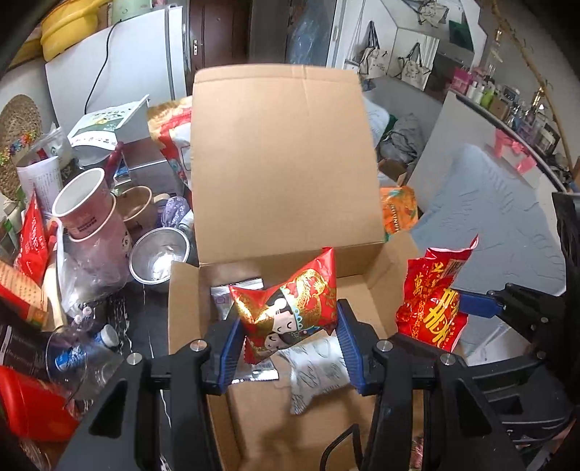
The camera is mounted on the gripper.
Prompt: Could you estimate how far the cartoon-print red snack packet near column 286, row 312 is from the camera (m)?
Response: 0.10

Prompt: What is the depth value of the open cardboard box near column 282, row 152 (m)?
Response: 0.24

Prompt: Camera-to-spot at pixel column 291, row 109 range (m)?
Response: 0.23

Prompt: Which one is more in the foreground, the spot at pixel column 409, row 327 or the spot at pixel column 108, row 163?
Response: spot at pixel column 409, row 327

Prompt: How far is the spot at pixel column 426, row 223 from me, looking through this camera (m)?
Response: 0.49

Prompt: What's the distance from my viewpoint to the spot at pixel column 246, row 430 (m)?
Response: 0.20

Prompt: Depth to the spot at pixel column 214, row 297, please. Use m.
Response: 0.26

